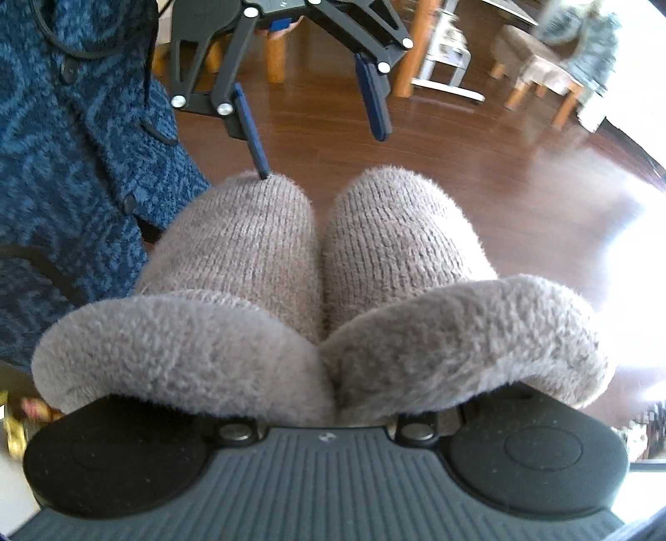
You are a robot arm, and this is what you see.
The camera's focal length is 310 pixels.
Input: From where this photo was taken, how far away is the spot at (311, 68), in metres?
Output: About 1.45 m.
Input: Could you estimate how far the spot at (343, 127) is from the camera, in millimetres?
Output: About 1280 mm.
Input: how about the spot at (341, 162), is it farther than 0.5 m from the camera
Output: Yep.
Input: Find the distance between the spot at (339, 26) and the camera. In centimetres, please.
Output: About 16 cm.
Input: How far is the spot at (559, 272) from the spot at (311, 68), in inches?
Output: About 64 in.
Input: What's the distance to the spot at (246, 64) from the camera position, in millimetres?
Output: About 1461 mm.
